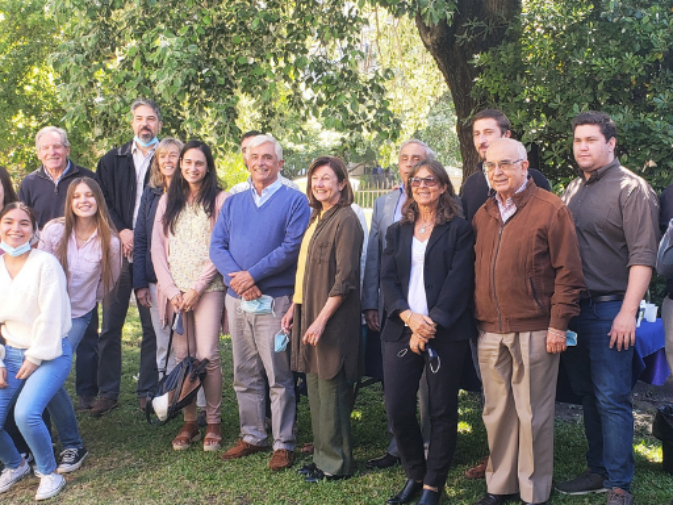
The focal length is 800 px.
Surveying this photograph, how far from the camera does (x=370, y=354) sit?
517 cm

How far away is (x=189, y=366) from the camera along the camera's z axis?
520 centimetres

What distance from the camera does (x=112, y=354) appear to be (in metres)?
6.45

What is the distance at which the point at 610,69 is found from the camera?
20.2ft

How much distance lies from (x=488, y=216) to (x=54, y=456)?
3.11 metres

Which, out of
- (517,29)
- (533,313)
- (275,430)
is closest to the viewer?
(533,313)

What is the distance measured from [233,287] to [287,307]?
368mm

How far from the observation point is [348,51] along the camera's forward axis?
23.9 feet

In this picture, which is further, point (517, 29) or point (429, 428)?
point (517, 29)

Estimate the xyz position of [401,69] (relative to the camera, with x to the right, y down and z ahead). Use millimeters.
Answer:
(895, -2512, 10950)

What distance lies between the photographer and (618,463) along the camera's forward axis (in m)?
4.23

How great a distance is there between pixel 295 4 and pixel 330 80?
87 centimetres

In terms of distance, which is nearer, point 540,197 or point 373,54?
point 540,197

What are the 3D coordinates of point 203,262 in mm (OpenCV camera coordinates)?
(-897, 67, 5419)

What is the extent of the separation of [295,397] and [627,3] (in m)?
3.95

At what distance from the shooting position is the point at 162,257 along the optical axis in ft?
18.4

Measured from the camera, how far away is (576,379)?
4456mm

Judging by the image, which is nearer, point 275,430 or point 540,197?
point 540,197

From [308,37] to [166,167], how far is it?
2.47 m

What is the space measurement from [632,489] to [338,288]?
205 centimetres

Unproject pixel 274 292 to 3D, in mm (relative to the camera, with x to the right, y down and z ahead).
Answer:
(-398, 257, 5133)

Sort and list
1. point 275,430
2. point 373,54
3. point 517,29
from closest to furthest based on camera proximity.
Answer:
1. point 275,430
2. point 517,29
3. point 373,54

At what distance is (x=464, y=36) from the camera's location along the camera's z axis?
7239 millimetres
